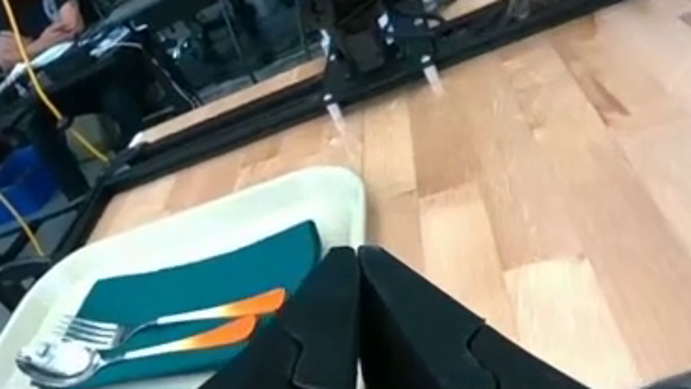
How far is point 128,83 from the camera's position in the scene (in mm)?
2161

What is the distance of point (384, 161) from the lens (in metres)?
0.539

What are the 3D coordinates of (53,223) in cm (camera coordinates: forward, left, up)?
(315.6, 159.6, -15.9)

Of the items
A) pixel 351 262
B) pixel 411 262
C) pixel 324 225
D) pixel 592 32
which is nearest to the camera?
pixel 351 262

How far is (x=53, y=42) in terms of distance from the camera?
7.058 feet

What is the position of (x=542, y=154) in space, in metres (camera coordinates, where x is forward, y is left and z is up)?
(0.456, -0.141, 0.030)

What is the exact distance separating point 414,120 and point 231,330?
268 mm

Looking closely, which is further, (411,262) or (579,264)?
(411,262)

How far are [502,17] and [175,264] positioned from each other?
40.3cm

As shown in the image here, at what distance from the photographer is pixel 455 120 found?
1.787 feet

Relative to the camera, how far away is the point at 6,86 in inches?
80.40

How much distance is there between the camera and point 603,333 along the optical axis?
12.58 inches

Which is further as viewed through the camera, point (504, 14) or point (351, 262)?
point (504, 14)

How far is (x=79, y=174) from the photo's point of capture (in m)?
2.968

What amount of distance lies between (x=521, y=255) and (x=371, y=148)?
8.51 inches

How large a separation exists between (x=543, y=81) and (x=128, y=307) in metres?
0.402

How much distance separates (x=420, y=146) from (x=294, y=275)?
173 mm

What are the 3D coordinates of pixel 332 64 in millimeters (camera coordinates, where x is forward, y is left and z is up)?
(684, 16, 147)

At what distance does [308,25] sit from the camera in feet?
2.021

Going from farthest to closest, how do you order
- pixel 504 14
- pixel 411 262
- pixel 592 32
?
1. pixel 504 14
2. pixel 592 32
3. pixel 411 262

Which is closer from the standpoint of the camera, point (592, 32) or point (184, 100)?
point (592, 32)

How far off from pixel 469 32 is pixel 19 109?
1.941 metres

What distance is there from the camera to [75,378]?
44.1cm
